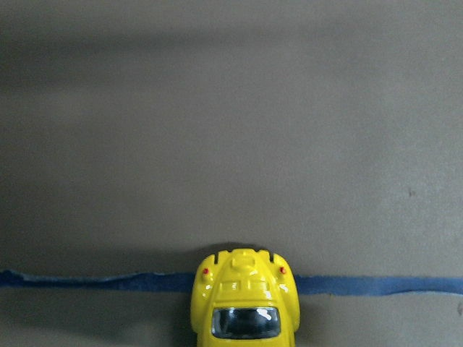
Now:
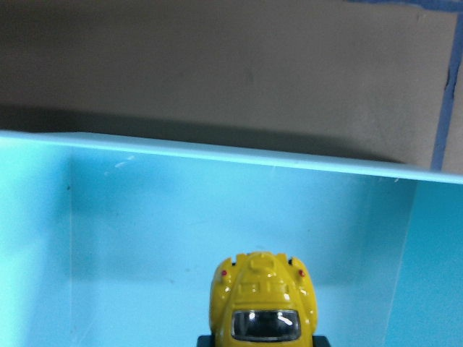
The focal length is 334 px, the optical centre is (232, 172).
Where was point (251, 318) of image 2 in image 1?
moved
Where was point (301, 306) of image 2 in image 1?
moved
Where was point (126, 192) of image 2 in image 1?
out of view
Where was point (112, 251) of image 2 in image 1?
out of view
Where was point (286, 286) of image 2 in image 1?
moved
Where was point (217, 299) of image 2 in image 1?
moved
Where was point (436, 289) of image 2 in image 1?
out of view
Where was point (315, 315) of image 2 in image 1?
moved
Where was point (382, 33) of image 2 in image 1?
[395, 336]
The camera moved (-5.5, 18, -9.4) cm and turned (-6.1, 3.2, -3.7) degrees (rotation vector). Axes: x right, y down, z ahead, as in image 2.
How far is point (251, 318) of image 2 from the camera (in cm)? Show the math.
Match in image 1: it moved, so can't triangulate
Estimated depth ~ 12.1 cm
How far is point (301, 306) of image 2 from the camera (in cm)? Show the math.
Match in image 1: it moved, so can't triangulate
Estimated depth ~ 12.5 cm
